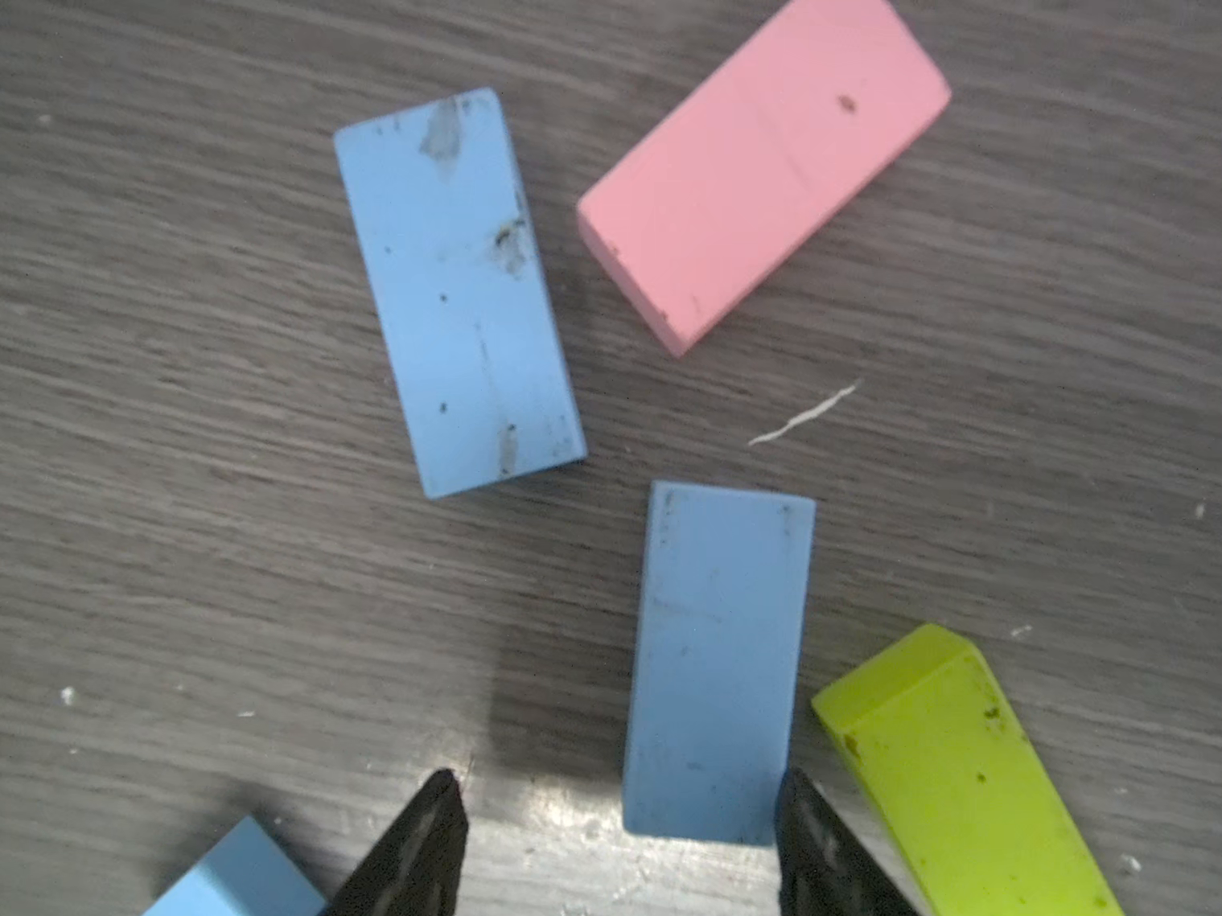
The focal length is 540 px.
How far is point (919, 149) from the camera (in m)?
0.104
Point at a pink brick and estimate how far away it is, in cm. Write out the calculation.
Position in the image: (761, 167)
Edge pixels: (697, 88), (823, 225)
Apparent span = √((823 - 697)² + (225 - 88)²) = 186 px
True span ≈ 2.8 cm
Distance = focal length × true span / apparent span = 540 × 2.8 / 186 = 8.1 cm
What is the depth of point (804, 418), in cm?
10.8
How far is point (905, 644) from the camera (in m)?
0.106
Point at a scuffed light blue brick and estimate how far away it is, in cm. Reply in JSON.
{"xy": [458, 293], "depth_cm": 9.1}
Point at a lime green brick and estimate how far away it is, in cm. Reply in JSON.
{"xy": [969, 794], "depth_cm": 9.5}
